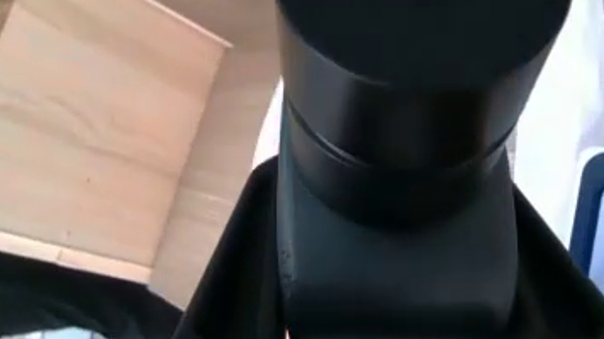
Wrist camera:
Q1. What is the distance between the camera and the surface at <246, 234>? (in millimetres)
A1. 102 millimetres.

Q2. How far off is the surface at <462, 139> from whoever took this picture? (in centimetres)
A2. 6.0 centimetres.

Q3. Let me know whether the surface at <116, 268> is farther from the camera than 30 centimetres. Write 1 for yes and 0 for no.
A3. 1

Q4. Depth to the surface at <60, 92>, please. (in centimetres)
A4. 61.9 centimetres.

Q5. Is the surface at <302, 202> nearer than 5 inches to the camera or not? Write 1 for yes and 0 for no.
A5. 1

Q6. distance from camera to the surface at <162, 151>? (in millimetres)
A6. 696 millimetres.

